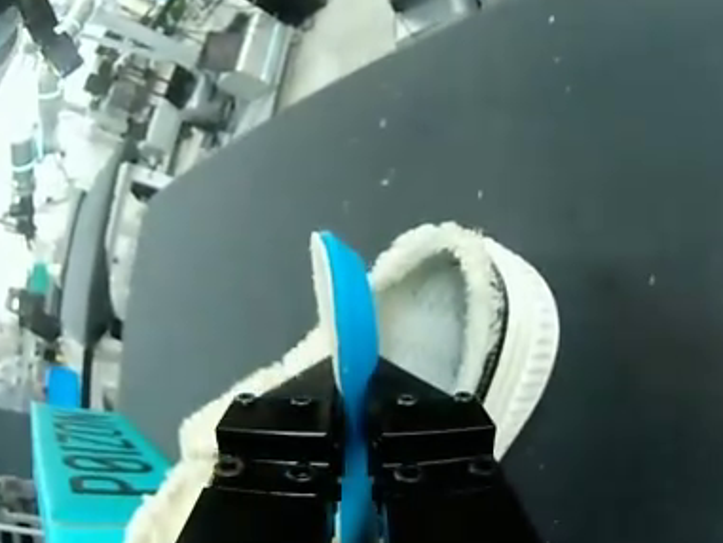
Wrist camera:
**Could you figure out which of point [101, 388] and point [598, 323] is farther away? Reply in plain English.**
Comparing how far point [101, 388] and point [598, 323] are from the camera, the farther is point [101, 388].

**Does the camera see point [232, 135] at a greater distance than point [530, 14]?**
Yes

**Which would the camera see as farther away: point [638, 84] or point [25, 274]? Reply in plain English.**
Comparing point [638, 84] with point [25, 274], the object at greater depth is point [25, 274].

**what is distance of point [150, 99] to the camera
Reply in plain English.**
Point [150, 99] is at a depth of 3272mm.

**In three-dimensional space, how far apart are point [638, 84] and point [25, 274]? Reply in plain English.**
The actual distance between point [638, 84] and point [25, 274] is close to 5328mm.

